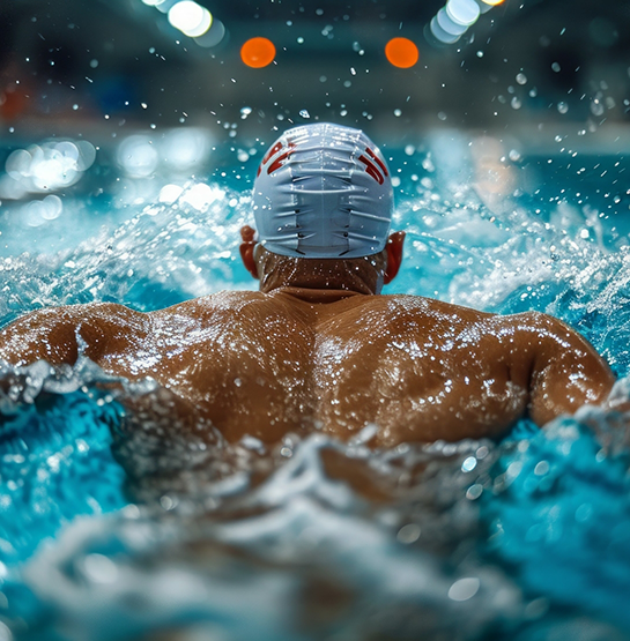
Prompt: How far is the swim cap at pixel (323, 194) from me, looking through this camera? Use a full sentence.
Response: The swim cap at pixel (323, 194) sits 118.0cm from the camera.

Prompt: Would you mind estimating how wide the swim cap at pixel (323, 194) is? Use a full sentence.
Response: The swim cap at pixel (323, 194) has a width of 16.0cm.

